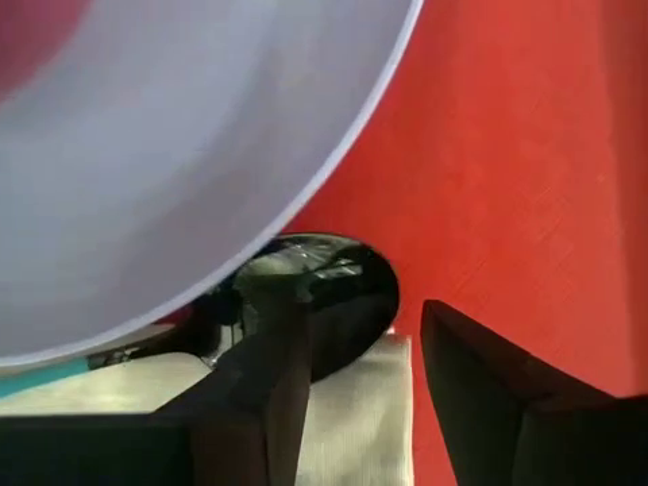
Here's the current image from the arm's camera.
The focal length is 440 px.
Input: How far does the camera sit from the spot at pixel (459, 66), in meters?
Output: 0.134 meters.
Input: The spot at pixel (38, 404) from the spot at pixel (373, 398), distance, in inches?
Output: 4.0 inches.
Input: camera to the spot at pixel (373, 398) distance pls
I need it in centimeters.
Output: 12.4 centimeters.
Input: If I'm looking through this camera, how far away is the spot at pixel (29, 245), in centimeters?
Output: 13.9 centimeters.
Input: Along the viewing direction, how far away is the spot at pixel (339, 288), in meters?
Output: 0.124 meters.
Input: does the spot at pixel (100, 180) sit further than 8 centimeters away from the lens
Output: Yes.
